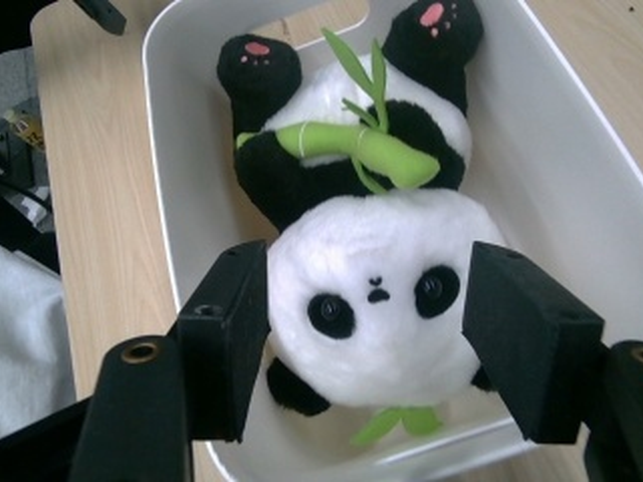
How far is it from point [252, 426] over to point [75, 262], in metres? Digits only.
0.265

How far is it from point [420, 282] over to point [420, 137], in metres? Digits only.
0.074

How far is it from point [121, 237] over to point [507, 438], in metres? Digits only.
0.335

depth from camera for point [121, 237]
In metres, please. Digits only.
0.374

